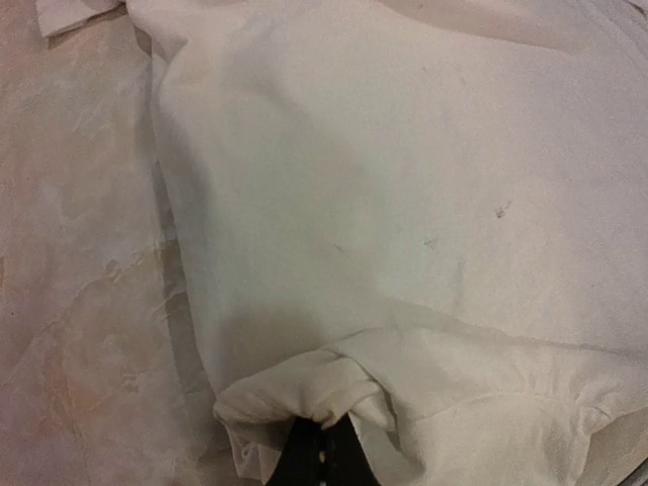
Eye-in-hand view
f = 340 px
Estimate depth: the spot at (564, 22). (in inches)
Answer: Approx. 7.5in.
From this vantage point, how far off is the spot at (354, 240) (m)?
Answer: Approx. 0.144m.
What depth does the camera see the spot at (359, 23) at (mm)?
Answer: Approx. 164mm.
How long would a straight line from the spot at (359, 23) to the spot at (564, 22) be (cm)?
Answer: Approx. 18.4cm.
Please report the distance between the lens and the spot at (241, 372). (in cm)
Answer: Approx. 13.0cm.
